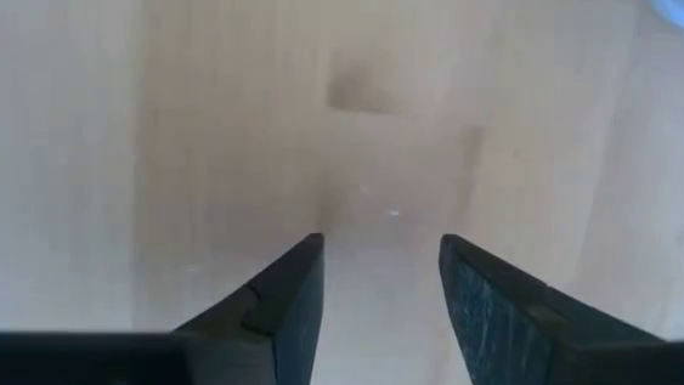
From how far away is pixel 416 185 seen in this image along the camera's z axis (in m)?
0.115

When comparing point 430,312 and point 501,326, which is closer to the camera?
point 501,326

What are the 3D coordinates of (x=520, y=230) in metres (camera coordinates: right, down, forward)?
(0.058, 0.012, 0.129)

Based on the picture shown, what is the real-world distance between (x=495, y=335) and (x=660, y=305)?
0.407 feet

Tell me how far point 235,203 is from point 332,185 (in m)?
0.026

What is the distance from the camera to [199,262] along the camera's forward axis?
0.104 meters

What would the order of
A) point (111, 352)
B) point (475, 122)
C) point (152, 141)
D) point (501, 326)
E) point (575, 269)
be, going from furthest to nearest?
point (575, 269), point (475, 122), point (152, 141), point (501, 326), point (111, 352)

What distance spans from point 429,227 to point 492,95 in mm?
43

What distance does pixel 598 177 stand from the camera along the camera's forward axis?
0.132m

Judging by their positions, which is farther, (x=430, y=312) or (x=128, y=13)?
(x=430, y=312)

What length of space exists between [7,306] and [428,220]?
111mm

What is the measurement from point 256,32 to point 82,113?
0.147ft

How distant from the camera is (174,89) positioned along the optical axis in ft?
0.307

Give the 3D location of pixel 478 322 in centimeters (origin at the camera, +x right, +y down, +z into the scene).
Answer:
(2.8, 2.7, 8.2)

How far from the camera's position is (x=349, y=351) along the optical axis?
12.1 centimetres

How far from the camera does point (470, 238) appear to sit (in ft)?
0.408

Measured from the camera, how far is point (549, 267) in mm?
135

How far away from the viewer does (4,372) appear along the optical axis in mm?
34

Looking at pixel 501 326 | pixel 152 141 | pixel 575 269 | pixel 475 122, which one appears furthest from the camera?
pixel 575 269

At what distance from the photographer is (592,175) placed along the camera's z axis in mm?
131

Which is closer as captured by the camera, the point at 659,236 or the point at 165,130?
the point at 165,130

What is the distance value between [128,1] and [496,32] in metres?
0.096

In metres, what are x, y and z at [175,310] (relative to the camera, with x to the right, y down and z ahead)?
(-0.045, 0.032, 0.105)
